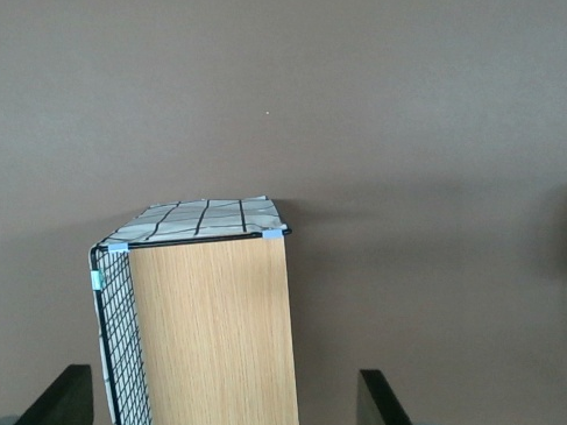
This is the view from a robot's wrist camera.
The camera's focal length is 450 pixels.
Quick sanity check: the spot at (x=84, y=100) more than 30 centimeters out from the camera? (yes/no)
Yes.
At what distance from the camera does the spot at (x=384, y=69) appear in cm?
57.3 centimeters.
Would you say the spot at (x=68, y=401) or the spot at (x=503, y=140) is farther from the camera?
The spot at (x=503, y=140).
